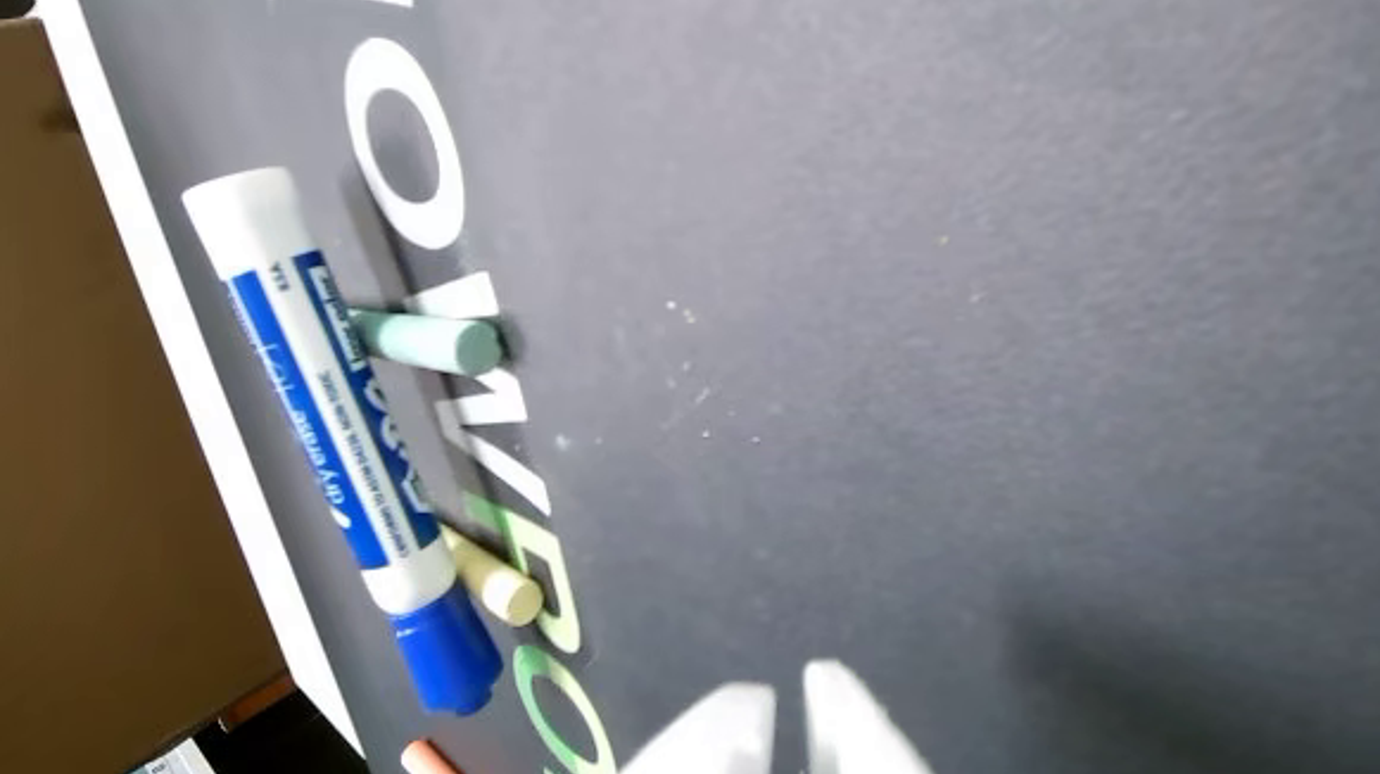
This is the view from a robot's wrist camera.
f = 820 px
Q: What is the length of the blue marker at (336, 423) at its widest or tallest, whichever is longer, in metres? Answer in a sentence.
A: The estimate for the length of the blue marker at (336, 423) is 0.117 m.
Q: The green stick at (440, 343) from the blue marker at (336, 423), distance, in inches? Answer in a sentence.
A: The estimated distance from the blue marker at (336, 423) to the green stick at (440, 343) is 1.3 in.
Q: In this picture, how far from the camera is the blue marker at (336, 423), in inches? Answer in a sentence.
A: In camera coordinates, the blue marker at (336, 423) has a depth of 6.3 in.
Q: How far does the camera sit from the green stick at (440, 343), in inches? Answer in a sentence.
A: In this image, the depth of the green stick at (440, 343) is roughly 5.8 in.
